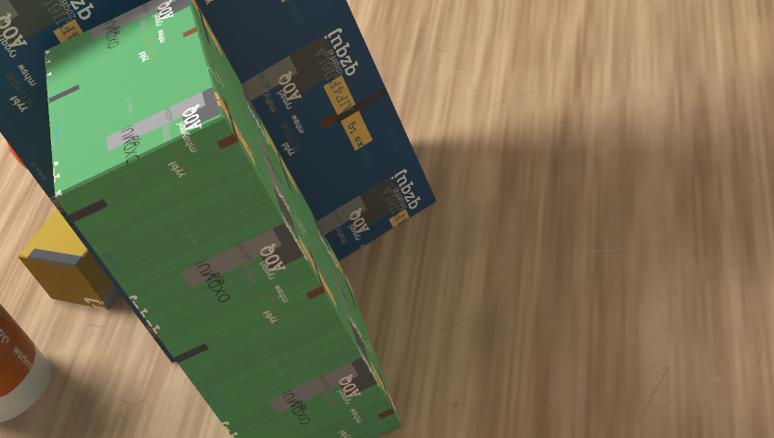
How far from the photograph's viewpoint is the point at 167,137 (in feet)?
1.320

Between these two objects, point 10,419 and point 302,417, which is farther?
point 10,419

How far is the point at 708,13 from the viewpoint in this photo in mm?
638

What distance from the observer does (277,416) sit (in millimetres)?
491

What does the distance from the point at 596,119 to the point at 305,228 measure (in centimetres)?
18.7

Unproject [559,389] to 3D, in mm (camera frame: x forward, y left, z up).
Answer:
(499, -71, -70)

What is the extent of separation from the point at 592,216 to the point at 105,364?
252 millimetres

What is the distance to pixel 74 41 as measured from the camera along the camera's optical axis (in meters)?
0.473

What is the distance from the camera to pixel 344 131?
0.562 m

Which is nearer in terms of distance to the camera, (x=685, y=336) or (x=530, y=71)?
(x=685, y=336)

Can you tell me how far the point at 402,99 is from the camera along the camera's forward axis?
0.679 m

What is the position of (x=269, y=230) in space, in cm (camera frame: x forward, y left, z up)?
(43.3, 4.2, -0.4)

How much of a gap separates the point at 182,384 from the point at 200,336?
132 mm

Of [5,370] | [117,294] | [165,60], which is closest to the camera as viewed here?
[165,60]

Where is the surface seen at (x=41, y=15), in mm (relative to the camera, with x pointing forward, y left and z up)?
(474, 135, 80)

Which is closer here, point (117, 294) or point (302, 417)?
point (302, 417)

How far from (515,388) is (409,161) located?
5.25 inches

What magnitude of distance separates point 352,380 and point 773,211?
0.198m

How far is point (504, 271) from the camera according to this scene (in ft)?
1.829

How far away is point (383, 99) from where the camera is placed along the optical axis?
56.2cm

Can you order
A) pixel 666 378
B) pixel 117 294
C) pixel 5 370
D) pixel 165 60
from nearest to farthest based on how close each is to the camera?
pixel 165 60 < pixel 666 378 < pixel 5 370 < pixel 117 294

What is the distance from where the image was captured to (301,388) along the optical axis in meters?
0.485

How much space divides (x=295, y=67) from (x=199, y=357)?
0.469 feet
